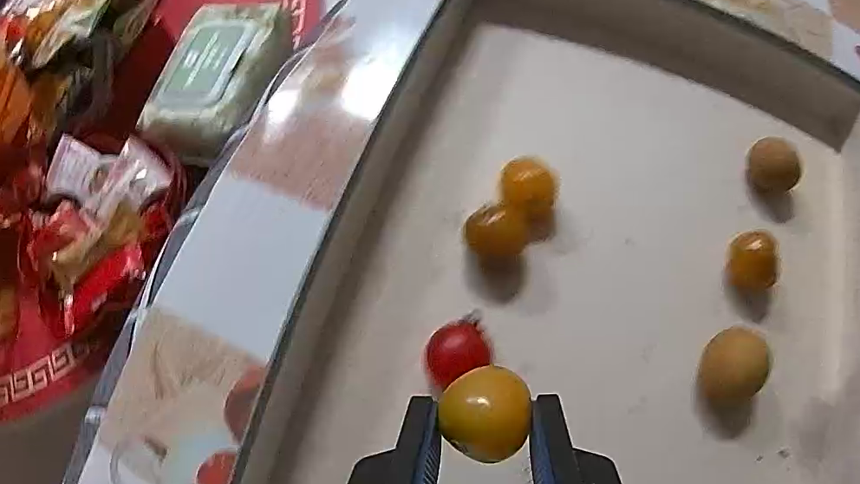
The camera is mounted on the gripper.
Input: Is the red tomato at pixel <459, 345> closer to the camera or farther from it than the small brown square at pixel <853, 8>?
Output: closer
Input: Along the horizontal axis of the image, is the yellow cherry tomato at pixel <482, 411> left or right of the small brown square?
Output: left
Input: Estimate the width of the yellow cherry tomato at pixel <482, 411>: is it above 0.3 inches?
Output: Yes.
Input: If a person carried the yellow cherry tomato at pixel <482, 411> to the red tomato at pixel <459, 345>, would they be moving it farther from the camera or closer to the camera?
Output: farther
